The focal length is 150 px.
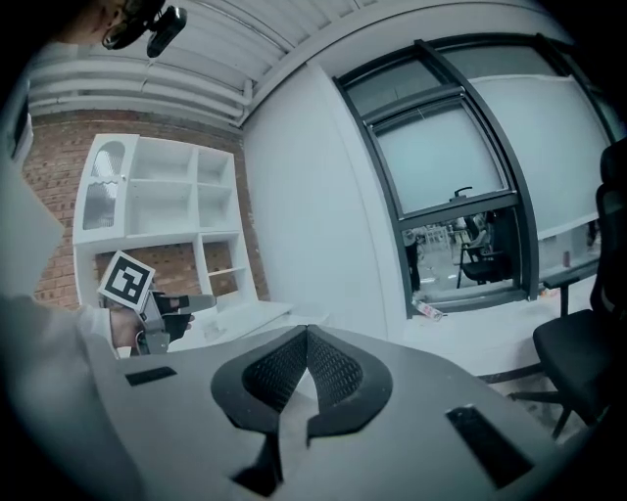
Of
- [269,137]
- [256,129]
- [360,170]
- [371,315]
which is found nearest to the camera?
[360,170]

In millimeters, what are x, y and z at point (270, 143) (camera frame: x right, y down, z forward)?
(-379, -967, 1137)

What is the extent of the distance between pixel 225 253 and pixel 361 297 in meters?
1.07

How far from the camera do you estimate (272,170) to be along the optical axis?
1.15 m

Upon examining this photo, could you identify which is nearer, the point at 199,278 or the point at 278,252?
the point at 199,278

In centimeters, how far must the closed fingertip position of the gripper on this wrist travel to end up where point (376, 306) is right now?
84.1

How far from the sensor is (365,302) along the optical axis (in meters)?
0.84

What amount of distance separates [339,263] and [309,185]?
567mm

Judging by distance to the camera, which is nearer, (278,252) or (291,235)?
(291,235)

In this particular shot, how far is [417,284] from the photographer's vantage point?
929mm

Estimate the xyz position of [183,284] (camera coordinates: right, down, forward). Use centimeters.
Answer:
(-90.2, 23.5, 82.9)

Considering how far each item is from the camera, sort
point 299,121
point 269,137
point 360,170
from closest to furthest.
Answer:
point 360,170 < point 299,121 < point 269,137

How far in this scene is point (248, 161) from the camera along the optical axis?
1.35m

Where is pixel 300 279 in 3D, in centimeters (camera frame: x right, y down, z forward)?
(-9.8, 22.1, 112.2)

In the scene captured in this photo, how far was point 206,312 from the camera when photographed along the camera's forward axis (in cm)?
74.3

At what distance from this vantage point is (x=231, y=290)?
110.1cm

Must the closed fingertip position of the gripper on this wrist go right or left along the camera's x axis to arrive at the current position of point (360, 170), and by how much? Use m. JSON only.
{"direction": "right", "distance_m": 0.268}

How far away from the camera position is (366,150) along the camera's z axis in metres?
0.82

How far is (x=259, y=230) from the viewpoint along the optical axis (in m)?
1.35

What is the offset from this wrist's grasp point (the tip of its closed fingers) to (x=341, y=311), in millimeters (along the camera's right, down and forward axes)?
(197, 358, 840)

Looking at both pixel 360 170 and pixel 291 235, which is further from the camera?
pixel 291 235

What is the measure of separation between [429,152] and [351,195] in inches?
26.78

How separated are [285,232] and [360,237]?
1.936 ft

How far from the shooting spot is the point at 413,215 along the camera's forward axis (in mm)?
838

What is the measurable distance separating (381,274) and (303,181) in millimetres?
796

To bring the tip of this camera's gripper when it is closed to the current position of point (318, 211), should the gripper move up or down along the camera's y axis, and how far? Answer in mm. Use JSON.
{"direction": "up", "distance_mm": 308}

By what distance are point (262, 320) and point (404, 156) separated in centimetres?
134.5
